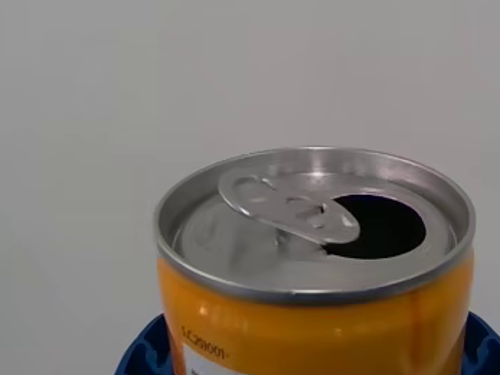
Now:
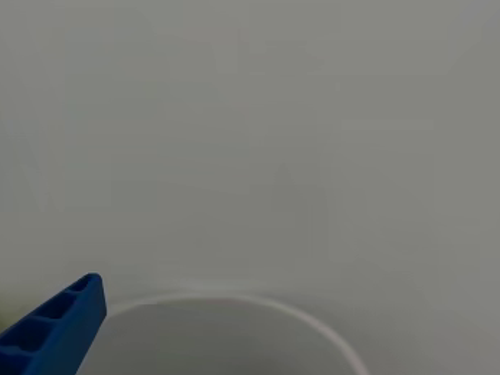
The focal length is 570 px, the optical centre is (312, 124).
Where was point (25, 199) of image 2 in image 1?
[29, 358]
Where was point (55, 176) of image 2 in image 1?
[67, 330]
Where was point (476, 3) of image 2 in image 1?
out of view
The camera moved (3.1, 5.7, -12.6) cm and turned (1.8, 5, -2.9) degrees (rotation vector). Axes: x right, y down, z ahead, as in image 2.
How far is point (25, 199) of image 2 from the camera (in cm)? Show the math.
In image 1: (29, 358)
Lens distortion: small
Without the rotation = (29, 358) rotated by (-1.8, -5, 2.9) degrees = (-53, 375)
Parallax in y = 375 - 199 = 176 px
Pixels from centre = 375 - 124 = 251 px
Depth = (focal length * move down - pixels from centre * move ahead) / parallax = (570 * 5.7 - 251 * (-12.6)) / 176 = (3249 - (-3162.6)) / 176 = 6411.6 / 176 = 36.4 cm
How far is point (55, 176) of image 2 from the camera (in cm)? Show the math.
In image 1: (67, 330)
Lens distortion: small
Without the rotation = (67, 330) rotated by (-1.8, -5, 2.9) degrees = (-9, 345)
Parallax in y = 345 - 176 = 169 px
Pixels from centre = 345 - 124 = 221 px
Depth = (focal length * move down - pixels from centre * move ahead) / parallax = (570 * 5.7 - 221 * (-12.6)) / 169 = (3249 - (-2784.6)) / 169 = 6033.6 / 169 = 35.7 cm
